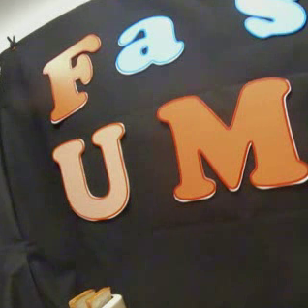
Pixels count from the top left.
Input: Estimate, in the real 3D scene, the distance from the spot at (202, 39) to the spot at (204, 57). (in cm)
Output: 7.2
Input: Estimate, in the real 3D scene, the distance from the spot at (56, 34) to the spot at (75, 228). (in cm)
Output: 81.7
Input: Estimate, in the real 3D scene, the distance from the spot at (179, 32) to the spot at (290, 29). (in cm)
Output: 30.6
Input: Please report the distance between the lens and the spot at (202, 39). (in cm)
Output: 83.9
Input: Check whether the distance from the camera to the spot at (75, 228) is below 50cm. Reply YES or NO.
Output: NO
